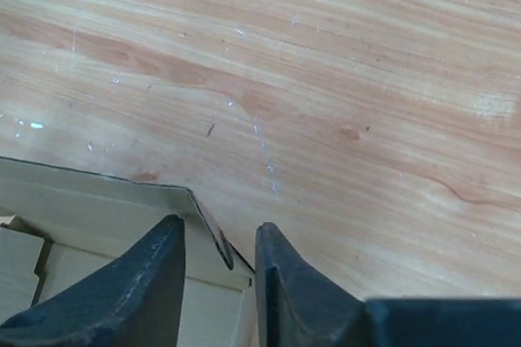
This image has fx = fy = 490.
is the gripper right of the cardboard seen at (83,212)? yes
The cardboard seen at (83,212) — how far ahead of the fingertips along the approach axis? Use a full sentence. The fingertips would draw level with the cardboard seen at (83,212) after a forward move of 2.6cm.
